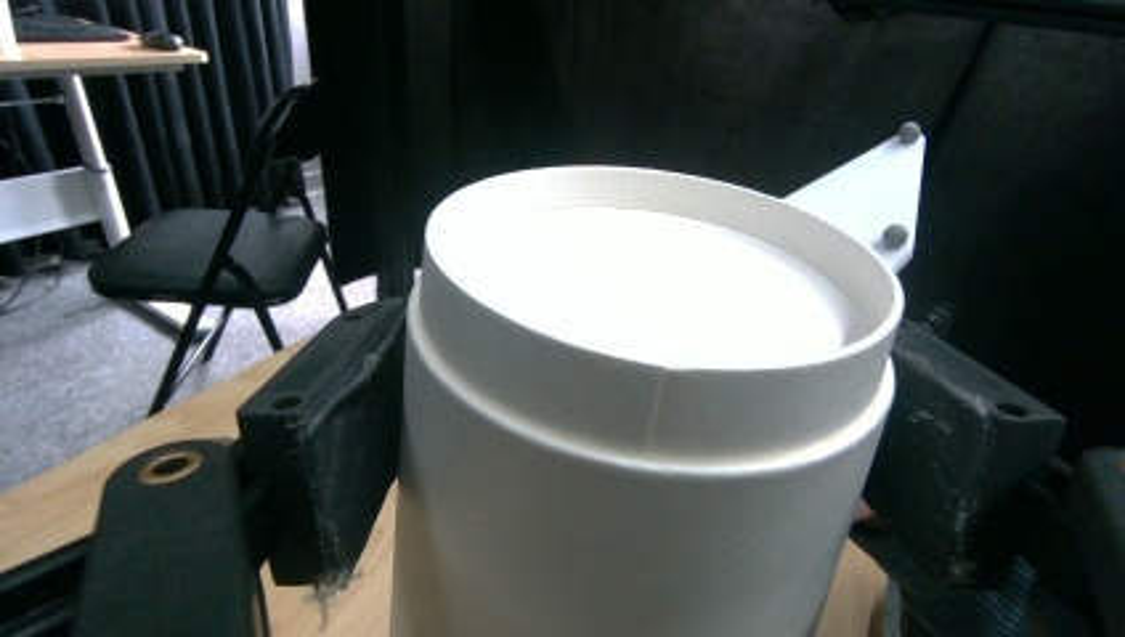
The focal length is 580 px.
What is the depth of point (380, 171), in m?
1.456
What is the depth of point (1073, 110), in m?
0.867
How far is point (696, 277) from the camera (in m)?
0.084
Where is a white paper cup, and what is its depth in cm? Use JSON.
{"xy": [593, 465], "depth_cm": 5.9}
